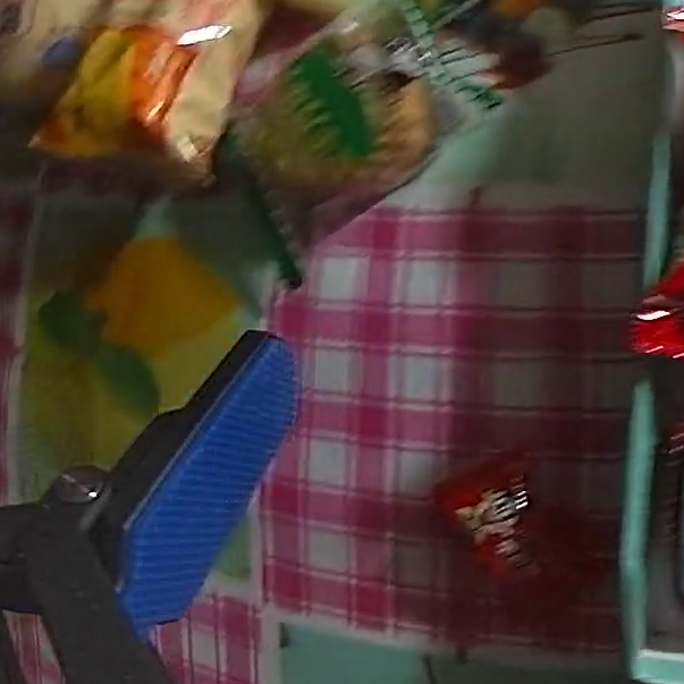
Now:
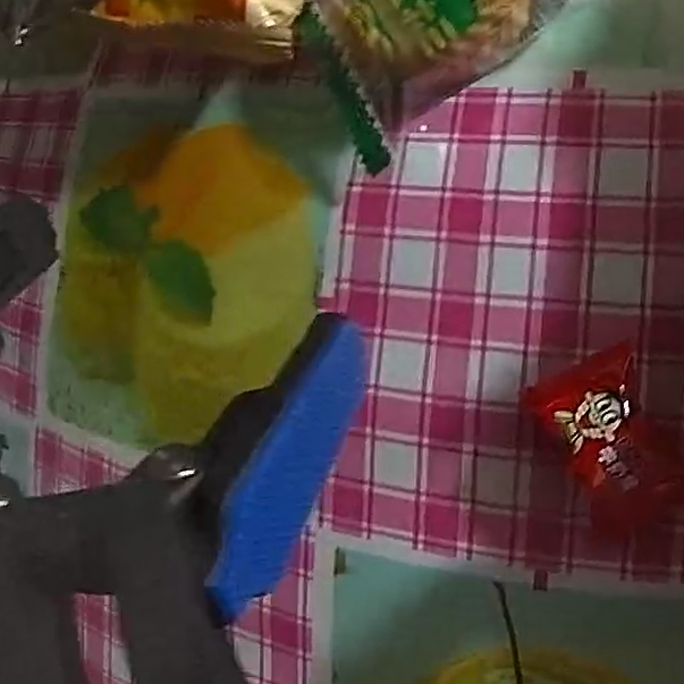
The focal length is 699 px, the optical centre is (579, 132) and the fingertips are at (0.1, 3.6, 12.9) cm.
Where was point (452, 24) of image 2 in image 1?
[352, 152]
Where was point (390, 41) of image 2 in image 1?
[299, 168]
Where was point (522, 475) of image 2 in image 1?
[439, 561]
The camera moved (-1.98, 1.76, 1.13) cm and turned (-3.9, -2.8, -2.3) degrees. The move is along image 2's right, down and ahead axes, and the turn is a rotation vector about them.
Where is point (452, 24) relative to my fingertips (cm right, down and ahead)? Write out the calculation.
Match in image 1: (352, 152)
Lens distortion: small
With the camera's turn undone = (352, 152) rotated by (3.9, 2.8, 2.3) degrees = (389, 96)
Parallax in y = 96 - 24 = 72 px
Pixels from centre = 96 - 132 = -36 px
Depth = (focal length * move down - pixels from centre * move ahead) / parallax = (699 * 1.76 - (-36) * 1.13) / 72 = (1230.24 - (-40.68)) / 72 = 1270.92 / 72 = 17.7 cm
Right of the camera = (x - centre x) * depth / focal length = (452 - 579) * 17.7 / 699 = -3.2 cm
Down from the camera = (y - centre y) * depth / focal length = (24 - 132) * 17.7 / 699 = -2.7 cm
Offset = (right, down, depth) - fingertips = (-3.2, -2.7, 17.7) - (0.1, 3.6, 12.9) = (-3.3, -6.3, 4.8) cm
Between the fingers? no
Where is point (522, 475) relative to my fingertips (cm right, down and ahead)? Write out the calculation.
Match in image 1: (439, 561)
Lens distortion: too large to triangulate
Depth: about 15.3 cm
Right of the camera: about -1.4 cm
Down from the camera: about 8.3 cm
Offset = (right, down, depth) - fingertips = (-1.4, 8.3, 15.3) - (0.1, 3.6, 12.9) = (-1.5, 4.7, 2.4) cm
Between the fingers? no
